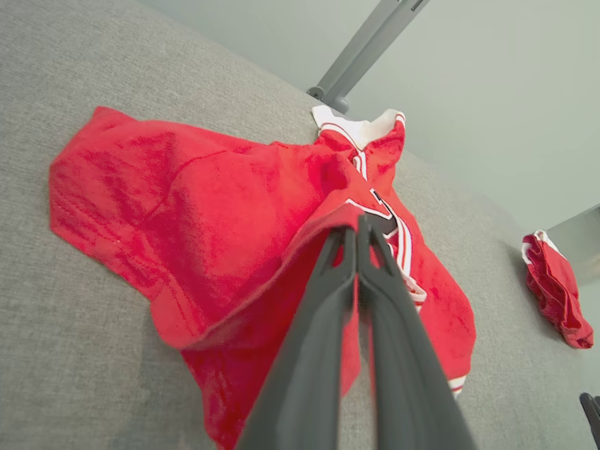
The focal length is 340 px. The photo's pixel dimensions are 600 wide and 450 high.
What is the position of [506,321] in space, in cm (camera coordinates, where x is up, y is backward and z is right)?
(-12.0, -38.6, 25.3)

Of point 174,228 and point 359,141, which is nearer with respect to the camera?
point 174,228

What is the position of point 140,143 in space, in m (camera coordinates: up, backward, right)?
(0.047, -0.200, -0.091)

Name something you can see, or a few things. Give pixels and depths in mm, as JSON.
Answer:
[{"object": "garment", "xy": [176, 213], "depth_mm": 193}]

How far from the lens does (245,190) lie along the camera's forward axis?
21.1 cm

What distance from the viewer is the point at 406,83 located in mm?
702

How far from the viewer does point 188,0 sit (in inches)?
22.28

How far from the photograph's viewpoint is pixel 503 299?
1.340 feet

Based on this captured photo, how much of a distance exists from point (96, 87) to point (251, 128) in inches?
4.58

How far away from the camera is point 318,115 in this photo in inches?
14.96

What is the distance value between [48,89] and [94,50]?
2.16 inches

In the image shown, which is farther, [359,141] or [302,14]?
[302,14]

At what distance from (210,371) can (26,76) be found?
21.0 centimetres

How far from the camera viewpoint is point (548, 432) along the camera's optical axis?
13.20 inches

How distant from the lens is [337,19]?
1.934 feet

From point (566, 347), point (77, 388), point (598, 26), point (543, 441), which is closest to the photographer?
point (77, 388)

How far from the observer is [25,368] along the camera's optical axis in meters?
0.153

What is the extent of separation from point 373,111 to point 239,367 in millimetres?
711
